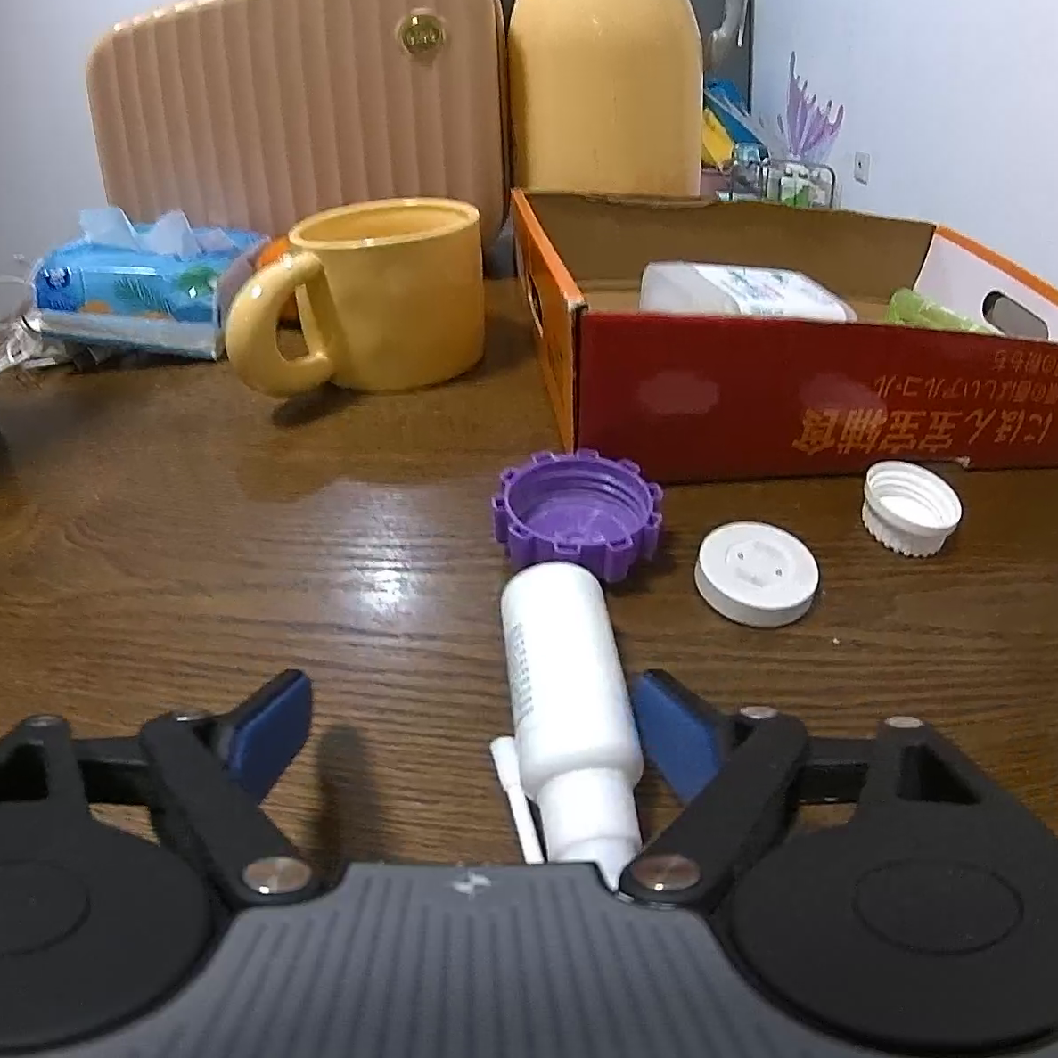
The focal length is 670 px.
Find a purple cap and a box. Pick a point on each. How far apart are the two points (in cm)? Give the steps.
Purple cap: pixel (580, 514), depth ≈ 22.2 cm
Box: pixel (833, 404), depth ≈ 22.5 cm
Offset in the image plane ≈ 11.0 cm
Depth offset = 22.5 − 22.2 = 0.3 cm
Total distance = √(offset in the image plane² + depth offset²) = √(11.0² + 0.3²) = 11.0 cm
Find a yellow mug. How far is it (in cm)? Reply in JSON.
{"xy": [387, 298], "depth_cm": 29.1}
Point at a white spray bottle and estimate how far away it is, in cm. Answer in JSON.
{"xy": [566, 681], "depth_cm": 14.9}
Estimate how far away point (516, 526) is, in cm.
20.2
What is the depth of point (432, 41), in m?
0.346
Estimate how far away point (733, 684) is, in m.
0.175
